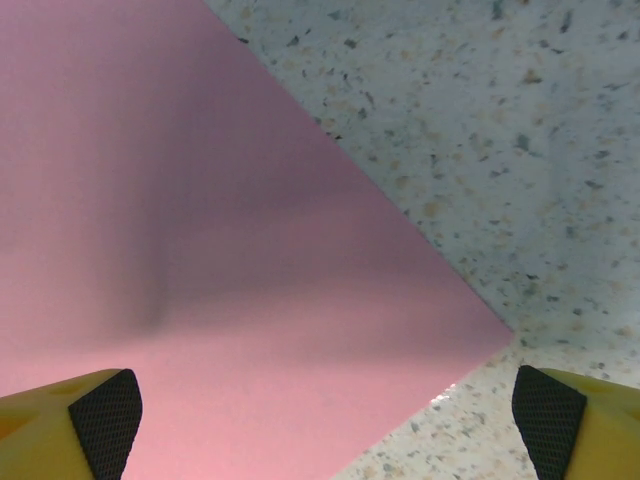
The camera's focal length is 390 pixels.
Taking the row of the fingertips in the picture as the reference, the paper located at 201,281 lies above it.
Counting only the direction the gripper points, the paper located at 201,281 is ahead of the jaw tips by 1.0 inches.
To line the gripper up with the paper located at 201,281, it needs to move 1.4 inches to the left.
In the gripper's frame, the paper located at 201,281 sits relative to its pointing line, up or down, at 0.6 inches up.
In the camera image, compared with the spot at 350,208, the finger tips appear lower.
